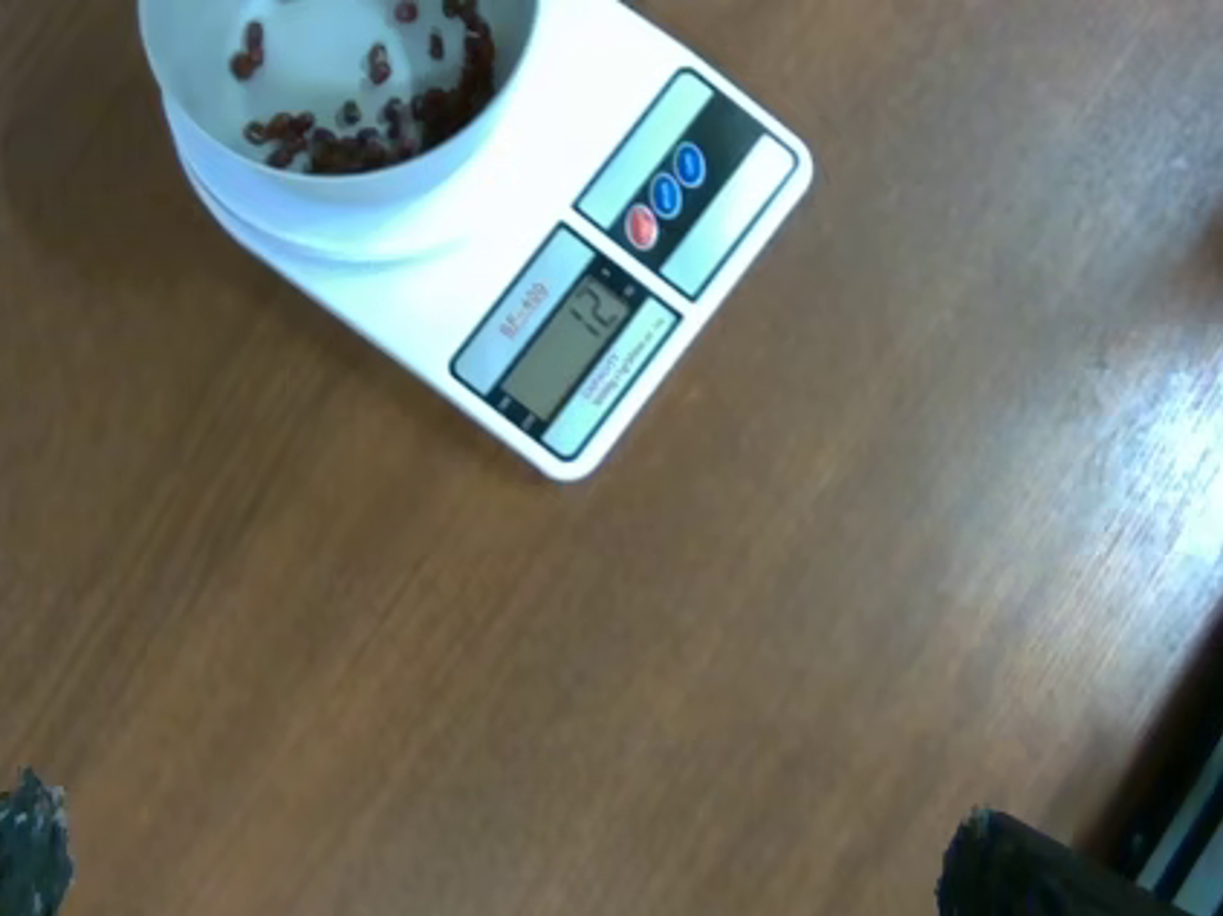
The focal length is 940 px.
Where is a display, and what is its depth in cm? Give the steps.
Location: (547, 374)
Opposite edges: (524, 403), (609, 290)
Apparent span = √((609 - 524)² + (403 - 290)²) = 141 px
Real span ≈ 5.1 cm
Depth = focal length × real span / apparent span = 940 × 5.1 / 141 = 34.0 cm
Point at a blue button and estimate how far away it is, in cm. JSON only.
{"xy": [686, 160], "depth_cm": 33.6}
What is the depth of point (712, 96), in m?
0.338
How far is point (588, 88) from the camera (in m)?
0.335
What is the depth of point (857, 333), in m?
0.348
